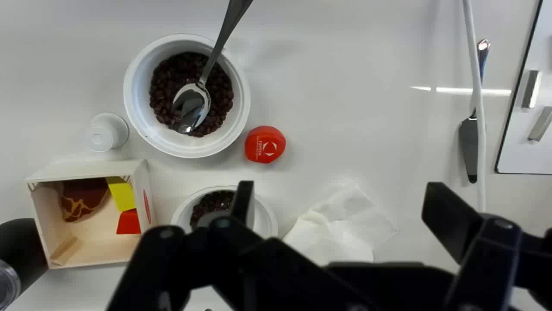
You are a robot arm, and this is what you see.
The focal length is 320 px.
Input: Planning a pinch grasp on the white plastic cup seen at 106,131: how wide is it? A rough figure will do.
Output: 2 inches
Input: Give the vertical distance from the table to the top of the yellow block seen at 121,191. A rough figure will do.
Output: 2 inches
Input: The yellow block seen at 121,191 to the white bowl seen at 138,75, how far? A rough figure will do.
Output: 6 inches
